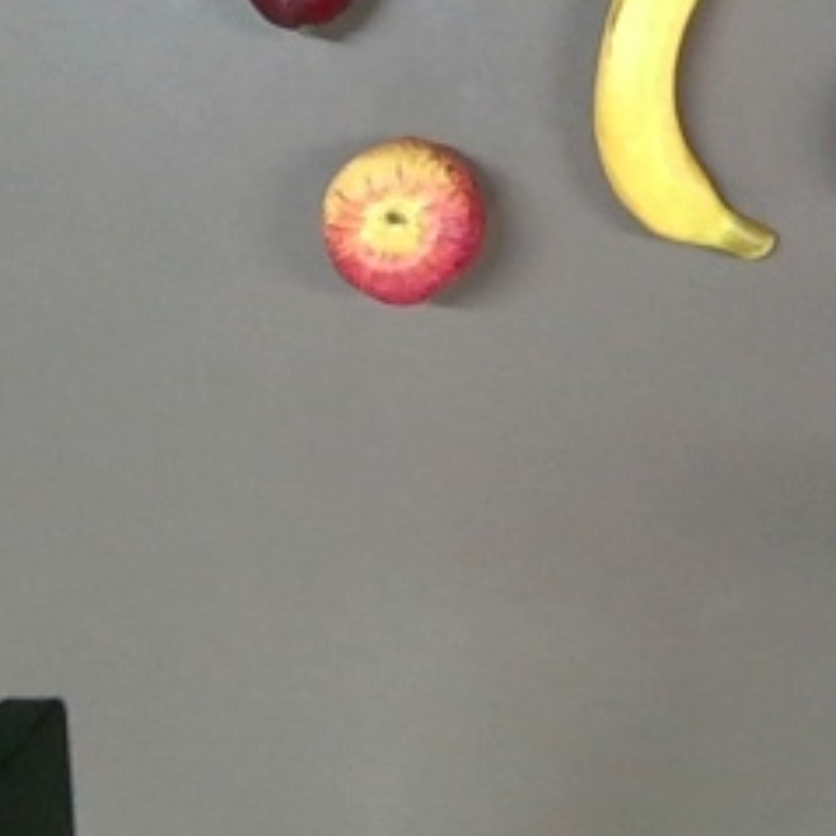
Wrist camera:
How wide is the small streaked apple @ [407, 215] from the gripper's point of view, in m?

Just about 0.070 m.

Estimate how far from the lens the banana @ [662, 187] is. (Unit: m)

The banana @ [662, 187] sits about 0.602 m away.

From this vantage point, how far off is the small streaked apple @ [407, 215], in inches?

About 23.0 in.

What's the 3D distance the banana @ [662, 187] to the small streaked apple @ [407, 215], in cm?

Roughly 11.3 cm.

